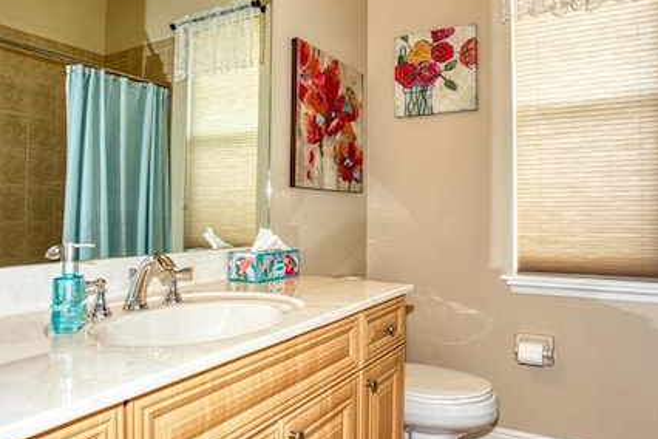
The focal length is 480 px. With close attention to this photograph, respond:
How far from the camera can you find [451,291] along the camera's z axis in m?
2.33

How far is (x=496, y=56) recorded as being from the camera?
2.20 metres

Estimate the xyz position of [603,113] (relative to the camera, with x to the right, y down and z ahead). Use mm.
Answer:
(1169, -451, 1983)

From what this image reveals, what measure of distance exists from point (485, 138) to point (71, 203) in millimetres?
1750

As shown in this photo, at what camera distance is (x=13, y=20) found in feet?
3.48

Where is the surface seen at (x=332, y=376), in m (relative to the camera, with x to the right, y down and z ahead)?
(0.01, 0.38, 1.18)

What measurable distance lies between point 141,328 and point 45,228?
1.06ft

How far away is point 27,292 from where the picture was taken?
1.10 meters

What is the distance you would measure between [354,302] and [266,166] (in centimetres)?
77

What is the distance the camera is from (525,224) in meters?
2.15

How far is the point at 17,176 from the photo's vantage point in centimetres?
107

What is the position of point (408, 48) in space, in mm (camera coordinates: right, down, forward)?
(408, -872, 2399)

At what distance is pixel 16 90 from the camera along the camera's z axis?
1.06m

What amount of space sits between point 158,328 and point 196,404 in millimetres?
417

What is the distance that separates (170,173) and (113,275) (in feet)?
1.17

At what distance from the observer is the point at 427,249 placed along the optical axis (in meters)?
2.39

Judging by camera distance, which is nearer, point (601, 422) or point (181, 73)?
point (181, 73)

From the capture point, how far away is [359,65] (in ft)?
8.02

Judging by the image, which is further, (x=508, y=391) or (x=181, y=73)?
(x=508, y=391)

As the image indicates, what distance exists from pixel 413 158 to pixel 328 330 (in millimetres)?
1444

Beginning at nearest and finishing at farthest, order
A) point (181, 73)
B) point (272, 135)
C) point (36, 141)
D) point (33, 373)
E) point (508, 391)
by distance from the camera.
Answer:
1. point (33, 373)
2. point (36, 141)
3. point (181, 73)
4. point (272, 135)
5. point (508, 391)

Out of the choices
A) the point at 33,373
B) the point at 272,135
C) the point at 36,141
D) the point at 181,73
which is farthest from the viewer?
the point at 272,135

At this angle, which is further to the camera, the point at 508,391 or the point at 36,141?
the point at 508,391
